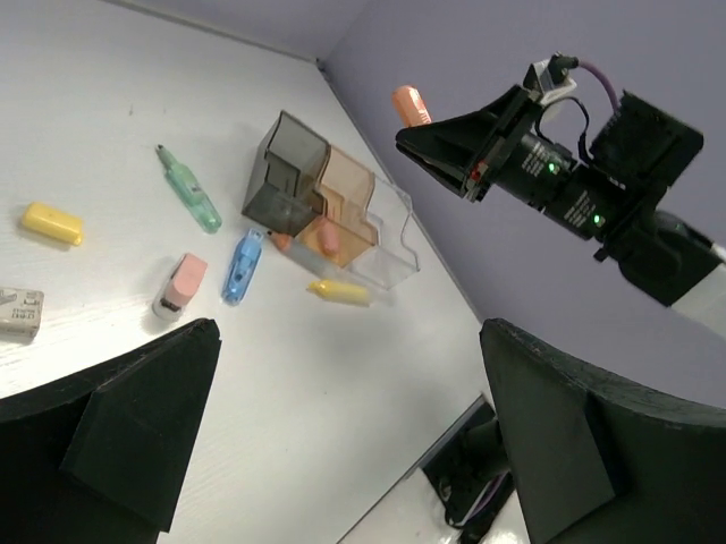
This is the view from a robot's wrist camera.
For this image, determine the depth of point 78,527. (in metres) ~0.081 m
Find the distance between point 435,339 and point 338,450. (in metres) ~0.267 m
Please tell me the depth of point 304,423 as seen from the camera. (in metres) ~0.440 m
